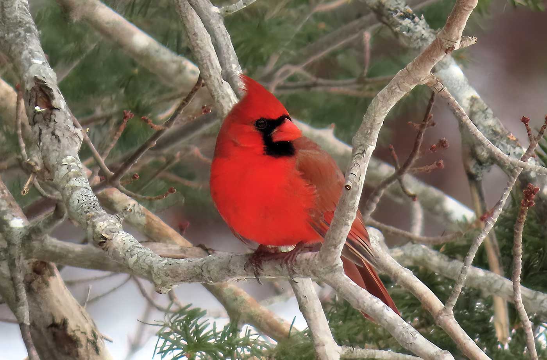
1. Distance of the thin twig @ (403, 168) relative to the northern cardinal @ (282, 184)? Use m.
0.128 m or so.
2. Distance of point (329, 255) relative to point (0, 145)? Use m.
0.458 m or so.
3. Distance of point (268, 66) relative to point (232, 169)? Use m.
0.308 m or so.
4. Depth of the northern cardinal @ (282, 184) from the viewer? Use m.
Maybe 0.620 m.
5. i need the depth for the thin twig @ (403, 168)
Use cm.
The depth is 70.4 cm.
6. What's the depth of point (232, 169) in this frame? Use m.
0.626 m, roughly.
